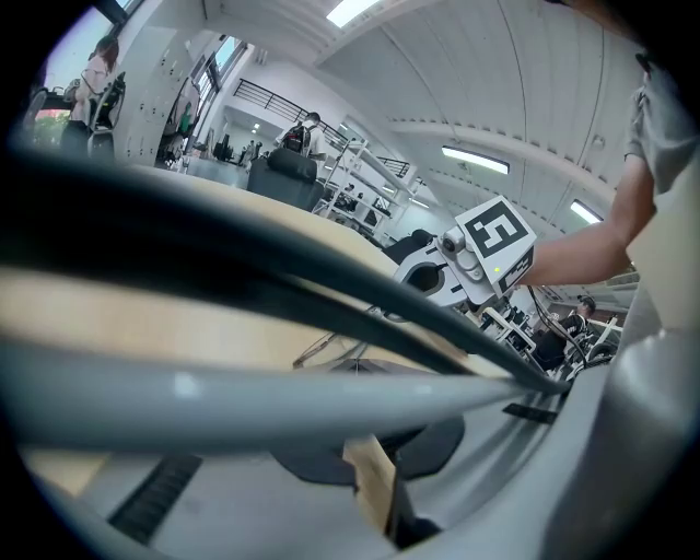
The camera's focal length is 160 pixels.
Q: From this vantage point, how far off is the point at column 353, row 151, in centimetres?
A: Approx. 273.6 centimetres
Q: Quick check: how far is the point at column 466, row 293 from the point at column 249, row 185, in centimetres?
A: Approx. 125.8 centimetres
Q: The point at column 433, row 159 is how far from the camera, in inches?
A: Approx. 125.5 inches
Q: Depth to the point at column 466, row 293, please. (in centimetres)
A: Approx. 16.5 centimetres
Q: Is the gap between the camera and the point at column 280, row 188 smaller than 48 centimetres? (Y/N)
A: N
